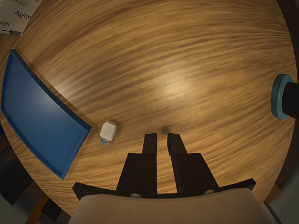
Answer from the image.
The plug lies to the gripper's left.
The tray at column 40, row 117 lies to the gripper's left.
